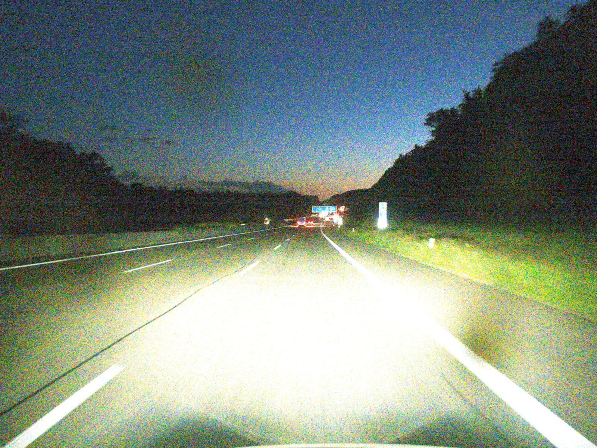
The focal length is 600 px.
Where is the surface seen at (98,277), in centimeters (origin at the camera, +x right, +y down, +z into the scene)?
(-562, 143, 1719)

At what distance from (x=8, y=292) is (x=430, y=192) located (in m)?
59.6

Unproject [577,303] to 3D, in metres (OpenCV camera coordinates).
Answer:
(5.21, 1.42, 11.07)

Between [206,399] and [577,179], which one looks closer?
[206,399]

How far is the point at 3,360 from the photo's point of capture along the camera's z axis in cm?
696

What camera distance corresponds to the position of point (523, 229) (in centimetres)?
2607

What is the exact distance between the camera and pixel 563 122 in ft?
114

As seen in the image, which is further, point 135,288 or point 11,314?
point 135,288

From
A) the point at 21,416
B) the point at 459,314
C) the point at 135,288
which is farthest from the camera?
the point at 135,288

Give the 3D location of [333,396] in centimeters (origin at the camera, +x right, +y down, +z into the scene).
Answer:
(32, 152, 559)

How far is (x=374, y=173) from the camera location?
187 feet

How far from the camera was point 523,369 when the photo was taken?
6566mm

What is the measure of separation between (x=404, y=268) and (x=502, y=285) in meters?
6.64

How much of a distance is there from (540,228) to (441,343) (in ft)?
56.3

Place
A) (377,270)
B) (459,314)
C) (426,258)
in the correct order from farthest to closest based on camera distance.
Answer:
(426,258) → (377,270) → (459,314)

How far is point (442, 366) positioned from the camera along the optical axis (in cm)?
667

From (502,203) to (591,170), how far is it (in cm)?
505

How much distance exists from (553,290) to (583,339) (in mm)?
4530

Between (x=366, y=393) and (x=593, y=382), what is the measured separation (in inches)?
94.8

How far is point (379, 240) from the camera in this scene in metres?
46.1

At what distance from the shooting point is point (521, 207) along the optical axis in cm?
2824

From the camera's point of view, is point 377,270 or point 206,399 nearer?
point 206,399

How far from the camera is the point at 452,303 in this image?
475 inches
